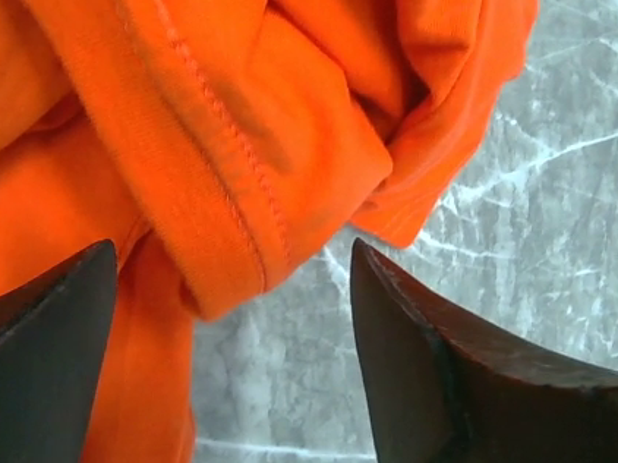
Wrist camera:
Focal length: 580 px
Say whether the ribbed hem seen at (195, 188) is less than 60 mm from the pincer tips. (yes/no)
yes
